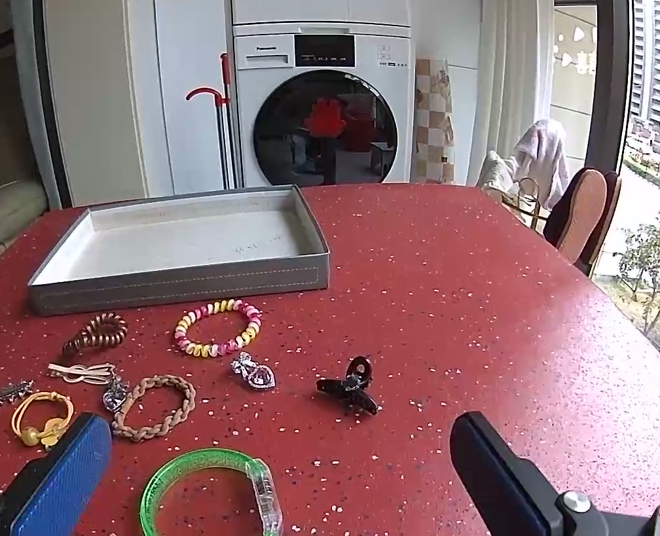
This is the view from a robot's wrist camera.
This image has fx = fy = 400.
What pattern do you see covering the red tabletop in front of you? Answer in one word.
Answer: Speckled
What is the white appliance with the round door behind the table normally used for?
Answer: Washing clothes
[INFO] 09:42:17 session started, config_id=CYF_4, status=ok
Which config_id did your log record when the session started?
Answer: The log recorded the config_id as CYF_4.
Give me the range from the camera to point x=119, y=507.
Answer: Roughly 16.9 centimeters
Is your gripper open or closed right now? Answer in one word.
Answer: Open
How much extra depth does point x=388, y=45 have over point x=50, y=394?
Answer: Roughly 97.1 centimeters
